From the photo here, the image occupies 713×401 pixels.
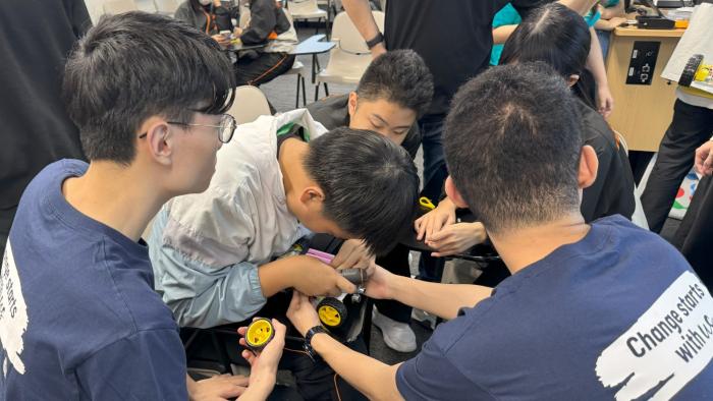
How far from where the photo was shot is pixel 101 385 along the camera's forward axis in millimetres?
662

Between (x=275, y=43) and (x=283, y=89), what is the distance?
42.1 inches

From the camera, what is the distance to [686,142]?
7.30 ft

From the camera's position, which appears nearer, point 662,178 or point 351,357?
point 351,357

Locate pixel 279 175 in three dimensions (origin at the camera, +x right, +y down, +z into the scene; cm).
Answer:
(-19, -6, 119)

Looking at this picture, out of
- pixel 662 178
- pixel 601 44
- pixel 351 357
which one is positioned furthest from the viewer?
pixel 601 44

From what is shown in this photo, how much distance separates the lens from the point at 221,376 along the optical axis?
1163 millimetres

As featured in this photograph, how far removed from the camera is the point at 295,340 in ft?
3.88

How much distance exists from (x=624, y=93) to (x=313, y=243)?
2394 mm

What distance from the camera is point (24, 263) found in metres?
0.73

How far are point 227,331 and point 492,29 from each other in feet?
5.45

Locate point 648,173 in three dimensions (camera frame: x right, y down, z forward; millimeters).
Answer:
(1675, -155, 2768)

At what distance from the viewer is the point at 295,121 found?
1.39m

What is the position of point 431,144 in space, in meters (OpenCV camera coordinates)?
(0.33, -0.25, 2.10)

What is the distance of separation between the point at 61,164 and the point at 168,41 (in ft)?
1.05

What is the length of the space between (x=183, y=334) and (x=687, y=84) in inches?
86.5

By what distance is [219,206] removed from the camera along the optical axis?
43.3 inches

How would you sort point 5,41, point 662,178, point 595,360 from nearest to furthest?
1. point 595,360
2. point 5,41
3. point 662,178

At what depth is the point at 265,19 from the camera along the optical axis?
366 cm

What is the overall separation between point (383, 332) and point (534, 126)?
4.44 ft

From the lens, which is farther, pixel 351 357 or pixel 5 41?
pixel 5 41

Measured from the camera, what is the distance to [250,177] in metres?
1.15

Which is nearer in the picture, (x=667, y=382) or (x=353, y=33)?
(x=667, y=382)
